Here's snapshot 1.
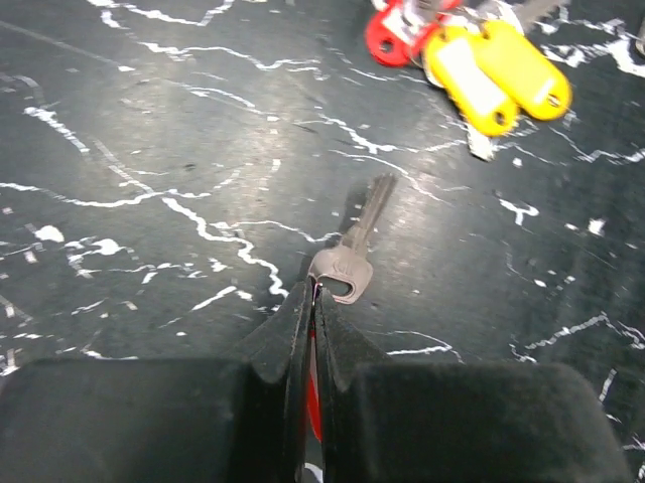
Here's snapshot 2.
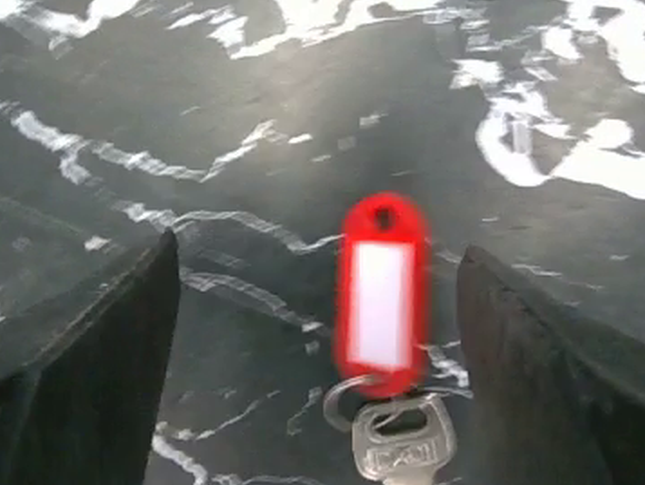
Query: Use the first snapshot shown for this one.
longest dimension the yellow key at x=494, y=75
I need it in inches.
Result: 1.9
